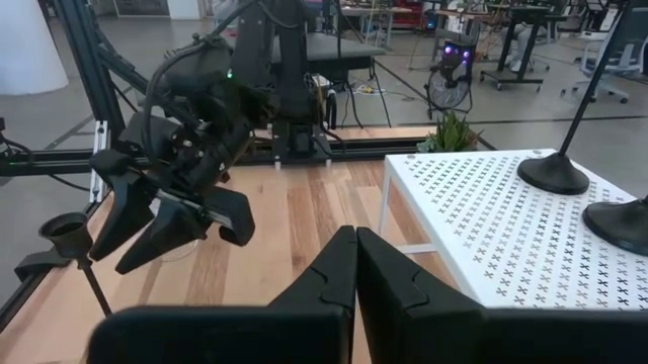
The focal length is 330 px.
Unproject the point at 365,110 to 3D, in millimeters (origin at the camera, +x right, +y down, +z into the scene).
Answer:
(420, -750, 3411)

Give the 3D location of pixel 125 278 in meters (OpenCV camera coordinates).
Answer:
(-0.257, 0.123, 0.423)

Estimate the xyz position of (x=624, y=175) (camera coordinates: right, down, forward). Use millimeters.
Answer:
(2142, -55, 2337)

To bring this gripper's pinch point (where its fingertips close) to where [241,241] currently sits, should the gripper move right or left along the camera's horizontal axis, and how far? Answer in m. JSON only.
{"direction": "left", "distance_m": 0.092}

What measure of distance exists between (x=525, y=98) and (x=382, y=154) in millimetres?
3978

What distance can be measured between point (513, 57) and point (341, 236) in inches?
207.52

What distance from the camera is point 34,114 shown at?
3.139 metres

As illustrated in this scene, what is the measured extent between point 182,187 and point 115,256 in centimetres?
22.4

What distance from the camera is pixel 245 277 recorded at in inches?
16.98

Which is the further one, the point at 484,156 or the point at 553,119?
the point at 553,119

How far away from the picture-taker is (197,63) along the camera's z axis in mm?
324

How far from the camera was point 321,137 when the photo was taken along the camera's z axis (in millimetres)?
734

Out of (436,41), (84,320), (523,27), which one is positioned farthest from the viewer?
(436,41)

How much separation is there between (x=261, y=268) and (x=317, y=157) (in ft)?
1.013

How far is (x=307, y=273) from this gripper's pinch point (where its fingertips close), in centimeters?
4.0

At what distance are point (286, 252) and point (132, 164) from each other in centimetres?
22.9

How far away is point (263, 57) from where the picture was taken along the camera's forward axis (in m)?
0.413

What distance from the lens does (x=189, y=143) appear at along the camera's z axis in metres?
0.330

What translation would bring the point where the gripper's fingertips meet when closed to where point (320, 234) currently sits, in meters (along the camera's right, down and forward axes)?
(-0.017, 0.060, 0.400)

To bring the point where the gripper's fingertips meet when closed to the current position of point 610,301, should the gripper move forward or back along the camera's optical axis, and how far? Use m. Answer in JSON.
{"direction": "forward", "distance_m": 0.111}

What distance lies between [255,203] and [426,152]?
0.344 meters

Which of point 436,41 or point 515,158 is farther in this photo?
point 436,41

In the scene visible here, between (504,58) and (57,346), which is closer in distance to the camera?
(57,346)

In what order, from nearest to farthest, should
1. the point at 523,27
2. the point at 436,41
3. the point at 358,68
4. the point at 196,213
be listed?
1. the point at 196,213
2. the point at 358,68
3. the point at 523,27
4. the point at 436,41

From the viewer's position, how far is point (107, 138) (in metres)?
0.603

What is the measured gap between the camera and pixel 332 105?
5.107 feet

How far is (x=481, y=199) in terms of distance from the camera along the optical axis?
32.4 cm
